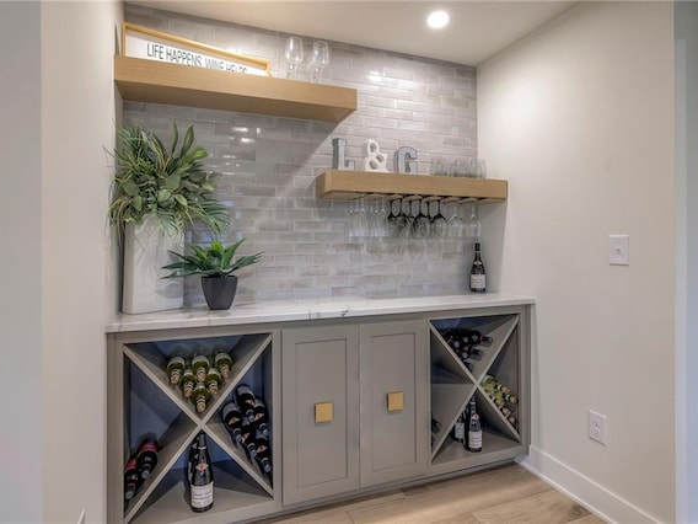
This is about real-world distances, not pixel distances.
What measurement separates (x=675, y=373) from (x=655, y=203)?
655 mm

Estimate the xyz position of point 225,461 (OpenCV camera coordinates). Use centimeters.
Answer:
(-64, 103, 194)

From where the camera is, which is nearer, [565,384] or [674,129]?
[674,129]

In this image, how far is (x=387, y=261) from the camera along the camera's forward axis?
92.2 inches

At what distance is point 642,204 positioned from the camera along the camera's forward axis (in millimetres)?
1607

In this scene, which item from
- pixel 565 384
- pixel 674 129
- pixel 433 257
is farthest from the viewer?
pixel 433 257

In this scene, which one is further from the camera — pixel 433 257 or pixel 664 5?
pixel 433 257

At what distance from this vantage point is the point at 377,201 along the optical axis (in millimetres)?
2241

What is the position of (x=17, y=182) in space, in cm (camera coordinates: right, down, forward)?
(-63, -15, 70)

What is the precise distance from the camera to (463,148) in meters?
2.54

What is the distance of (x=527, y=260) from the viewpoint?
2.18 m

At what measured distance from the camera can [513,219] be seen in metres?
2.28

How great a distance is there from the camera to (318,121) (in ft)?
7.05

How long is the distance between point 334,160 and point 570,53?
1.27 m

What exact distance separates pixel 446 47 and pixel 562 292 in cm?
154

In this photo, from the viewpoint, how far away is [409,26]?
6.79ft

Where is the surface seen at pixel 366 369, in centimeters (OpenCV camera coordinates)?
(8, 50, 178)

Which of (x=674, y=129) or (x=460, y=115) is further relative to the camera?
(x=460, y=115)

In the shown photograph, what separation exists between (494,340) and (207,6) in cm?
229

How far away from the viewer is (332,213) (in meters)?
2.20

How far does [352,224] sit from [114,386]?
141cm

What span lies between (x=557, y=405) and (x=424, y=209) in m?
1.28

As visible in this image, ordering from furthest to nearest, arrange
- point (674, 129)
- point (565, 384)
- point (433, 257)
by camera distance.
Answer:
point (433, 257), point (565, 384), point (674, 129)
